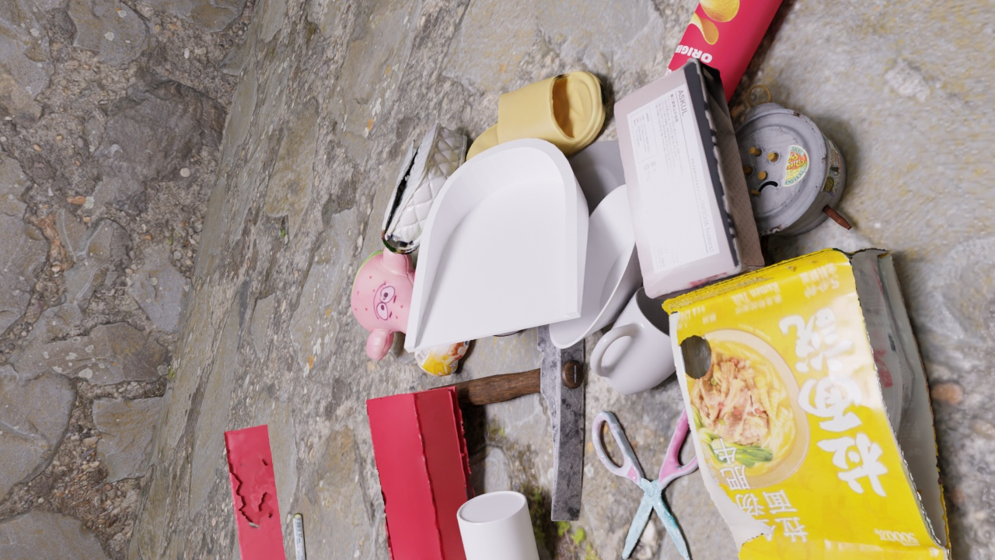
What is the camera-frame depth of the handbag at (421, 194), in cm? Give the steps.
Edge pixels: (450, 129), (387, 248)
True size across the view ≈ 19.4 cm
Size in pixels = √((450 - 387)² + (248 - 129)²) = 135 px
Focal length ≈ 710 px
Distance from the camera = focal length × true size / size in pixels = 710 × 19.4 / 135 = 102.0 cm
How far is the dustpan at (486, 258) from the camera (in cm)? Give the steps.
Edge pixels: (497, 145), (497, 336)
True size across the view ≈ 20.8 cm
Size in pixels = 336 - 145 = 191 px
Distance from the camera = focal length × true size / size in pixels = 710 × 20.8 / 191 = 77.3 cm
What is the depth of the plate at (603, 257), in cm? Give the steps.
Edge pixels: (624, 185), (563, 348)
True size across the view ≈ 17.3 cm
Size in pixels = √((624 - 563)² + (348 - 185)²) = 174 px
Distance from the camera = focal length × true size / size in pixels = 710 × 17.3 / 174 = 70.6 cm
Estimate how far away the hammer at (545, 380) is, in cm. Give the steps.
Edge pixels: (551, 341), (552, 520)
True size across the view ≈ 21.5 cm
Size in pixels = √((552 - 551)² + (520 - 341)²) = 179 px
Distance from the camera = focal length × true size / size in pixels = 710 × 21.5 / 179 = 85.3 cm
